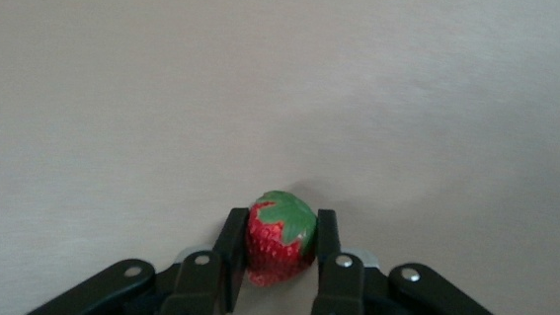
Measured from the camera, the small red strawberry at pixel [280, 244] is 13 centimeters away.
